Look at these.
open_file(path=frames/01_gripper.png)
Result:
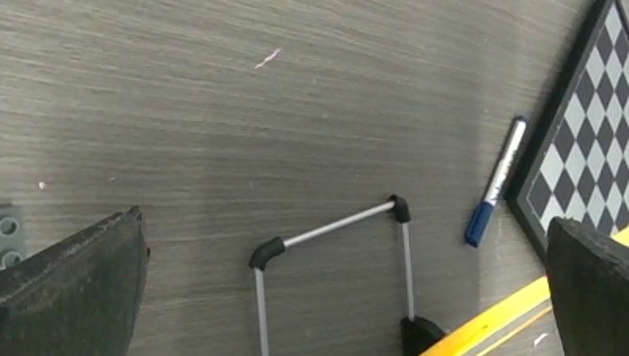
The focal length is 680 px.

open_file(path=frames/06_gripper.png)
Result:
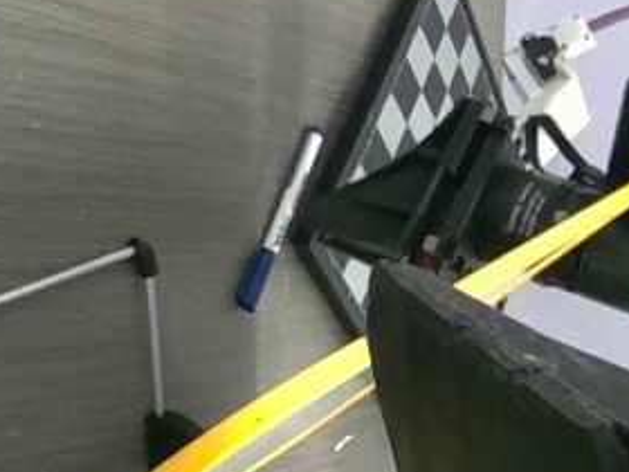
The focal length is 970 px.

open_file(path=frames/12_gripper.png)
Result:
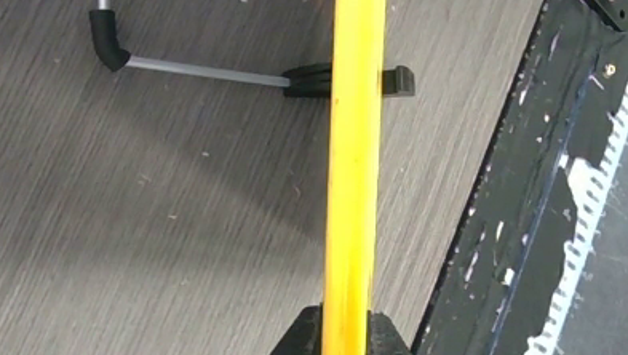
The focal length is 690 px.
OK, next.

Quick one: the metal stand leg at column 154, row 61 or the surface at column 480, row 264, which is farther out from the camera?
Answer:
surface at column 480, row 264
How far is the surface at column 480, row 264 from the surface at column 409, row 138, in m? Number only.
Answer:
0.102
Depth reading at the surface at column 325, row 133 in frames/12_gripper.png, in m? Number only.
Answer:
0.382
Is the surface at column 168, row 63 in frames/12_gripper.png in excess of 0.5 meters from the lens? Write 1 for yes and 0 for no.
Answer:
0
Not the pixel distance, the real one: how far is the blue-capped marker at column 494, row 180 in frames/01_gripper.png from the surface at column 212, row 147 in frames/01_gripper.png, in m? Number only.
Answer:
0.306
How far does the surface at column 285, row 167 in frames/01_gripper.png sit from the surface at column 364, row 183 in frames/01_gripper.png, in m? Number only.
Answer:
0.077
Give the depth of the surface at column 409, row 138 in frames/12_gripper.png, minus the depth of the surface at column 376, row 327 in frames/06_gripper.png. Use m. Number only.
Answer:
0.266
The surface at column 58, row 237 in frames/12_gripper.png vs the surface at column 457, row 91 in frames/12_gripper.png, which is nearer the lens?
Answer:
surface at column 58, row 237 in frames/12_gripper.png
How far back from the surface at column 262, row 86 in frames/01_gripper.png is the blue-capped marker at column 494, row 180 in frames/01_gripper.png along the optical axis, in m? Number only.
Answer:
0.183
